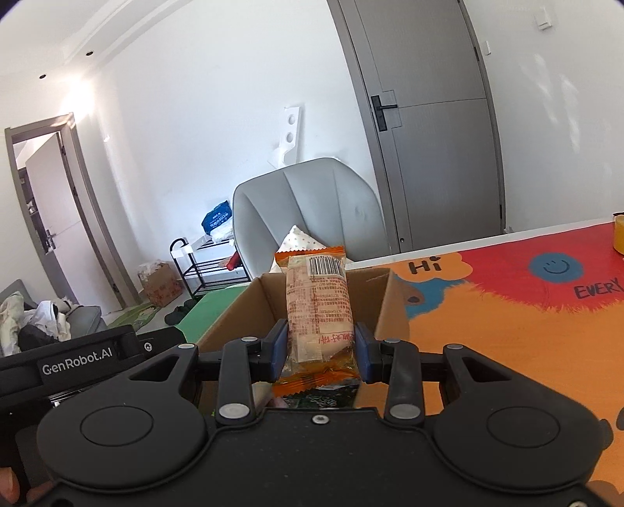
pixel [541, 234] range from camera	41 cm
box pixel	[392, 300]
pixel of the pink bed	not in the image
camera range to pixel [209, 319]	46 cm
